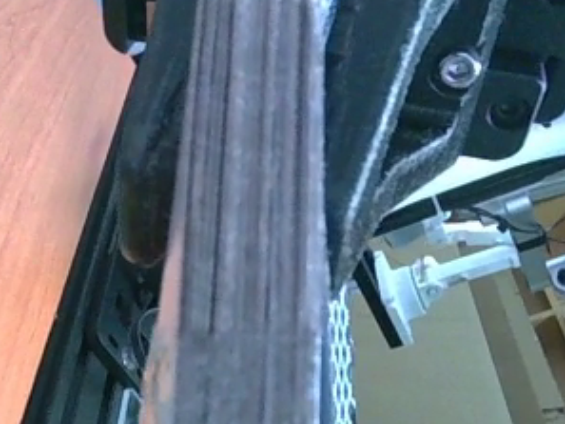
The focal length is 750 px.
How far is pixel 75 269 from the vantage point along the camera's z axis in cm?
48.0

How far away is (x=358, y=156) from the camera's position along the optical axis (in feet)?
0.28

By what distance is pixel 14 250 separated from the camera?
16.55 inches

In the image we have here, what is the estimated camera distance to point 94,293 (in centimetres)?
47.9

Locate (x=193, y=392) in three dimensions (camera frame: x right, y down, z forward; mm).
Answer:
(-8, 16, 67)

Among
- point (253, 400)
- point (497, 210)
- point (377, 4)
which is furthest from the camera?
point (497, 210)

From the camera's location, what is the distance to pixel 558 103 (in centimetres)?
15.3

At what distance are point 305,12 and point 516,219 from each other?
884 mm

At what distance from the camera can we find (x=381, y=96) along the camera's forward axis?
0.09 m

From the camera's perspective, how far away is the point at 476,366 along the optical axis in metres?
3.59

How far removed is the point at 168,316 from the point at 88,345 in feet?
1.33

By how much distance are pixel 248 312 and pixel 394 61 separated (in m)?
0.04

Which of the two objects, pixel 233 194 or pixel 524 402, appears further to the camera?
pixel 524 402

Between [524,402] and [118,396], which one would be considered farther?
[524,402]

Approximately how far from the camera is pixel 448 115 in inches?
4.90

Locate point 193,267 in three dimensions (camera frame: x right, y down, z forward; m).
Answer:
(-0.009, 0.005, 0.071)

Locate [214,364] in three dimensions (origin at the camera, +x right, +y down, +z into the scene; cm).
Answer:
(-0.6, 1.4, 6.8)

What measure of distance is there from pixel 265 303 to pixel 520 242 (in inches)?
36.75

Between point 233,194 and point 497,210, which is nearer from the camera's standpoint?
point 233,194

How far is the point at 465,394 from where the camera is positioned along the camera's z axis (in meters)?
3.46

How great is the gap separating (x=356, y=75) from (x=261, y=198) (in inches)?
0.87

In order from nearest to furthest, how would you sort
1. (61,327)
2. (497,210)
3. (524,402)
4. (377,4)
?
1. (377,4)
2. (61,327)
3. (497,210)
4. (524,402)
